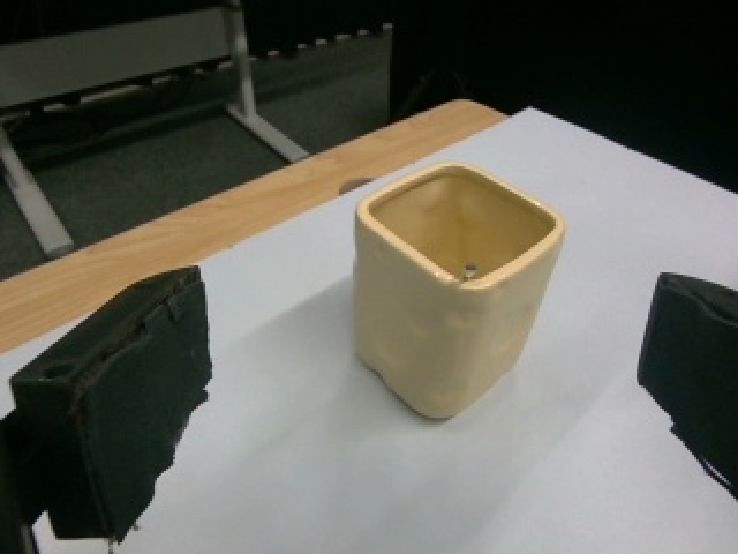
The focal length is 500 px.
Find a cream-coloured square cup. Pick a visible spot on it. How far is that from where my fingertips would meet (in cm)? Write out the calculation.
Where the fingertips would meet: at (420, 310), depth ≈ 11.4 cm
Cream-coloured square cup: at (443, 312), depth ≈ 21.9 cm
Ahead = object depth - fingertip depth = 21.9 - 11.4 = 10.5 cm
Right of the fingertips ≈ 1.9 cm
Down from the fingertips ≈ 0.8 cm
Straight-line distance = √(ahead² + right² + down²) = √(10.5² + 1.9² + 0.8²) = 10.7 cm
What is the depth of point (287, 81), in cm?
210.3
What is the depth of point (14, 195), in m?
1.425
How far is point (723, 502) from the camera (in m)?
0.258
